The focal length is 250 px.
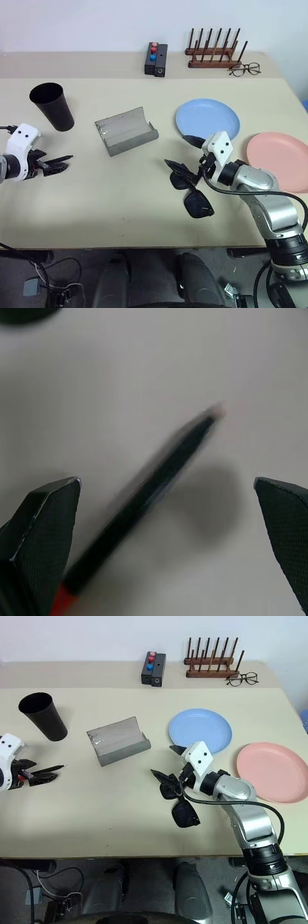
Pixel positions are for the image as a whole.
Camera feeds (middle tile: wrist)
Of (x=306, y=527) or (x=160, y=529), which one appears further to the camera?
(x=160, y=529)

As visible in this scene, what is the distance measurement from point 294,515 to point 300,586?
0.02 metres

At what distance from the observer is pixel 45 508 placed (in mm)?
67

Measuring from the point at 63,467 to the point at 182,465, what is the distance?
52 mm

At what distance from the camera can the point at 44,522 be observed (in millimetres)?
67

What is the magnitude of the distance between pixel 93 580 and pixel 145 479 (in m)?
0.05

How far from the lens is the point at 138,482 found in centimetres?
11.1

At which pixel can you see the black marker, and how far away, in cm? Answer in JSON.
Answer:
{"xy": [151, 484], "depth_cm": 11.1}

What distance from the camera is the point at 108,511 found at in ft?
0.35

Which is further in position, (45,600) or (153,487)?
(153,487)

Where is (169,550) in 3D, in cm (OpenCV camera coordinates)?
(0.7, 3.7, 10.6)

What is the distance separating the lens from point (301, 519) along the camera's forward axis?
0.07 metres

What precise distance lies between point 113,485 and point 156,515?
0.02 metres

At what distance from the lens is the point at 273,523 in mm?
88

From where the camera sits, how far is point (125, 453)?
113 mm

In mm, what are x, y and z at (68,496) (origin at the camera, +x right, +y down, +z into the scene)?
(-29, 12, 86)

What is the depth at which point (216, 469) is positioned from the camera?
0.368 feet

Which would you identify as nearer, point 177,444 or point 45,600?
point 45,600
